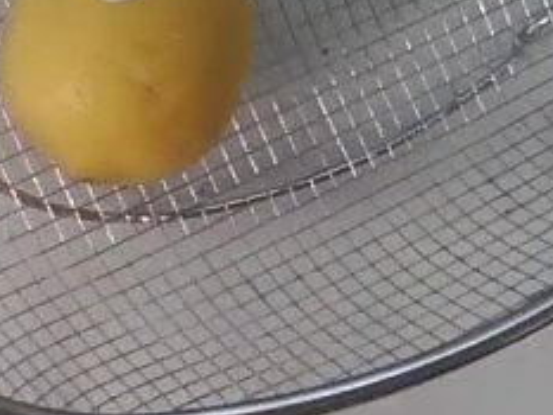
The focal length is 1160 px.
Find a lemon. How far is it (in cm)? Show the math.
Position in the image: (131, 27)
Endpoints: (14, 2), (240, 84)
Size in pixels = √((240 − 14)² + (84 − 2)²) = 240 px
Physical size ≈ 5.2 cm
Depth = focal length × physical size ÷ size in pixels = 1160 × 5.2 ÷ 240 = 25.1 cm
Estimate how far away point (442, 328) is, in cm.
35.2
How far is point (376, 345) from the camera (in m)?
0.34
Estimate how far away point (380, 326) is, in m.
0.34
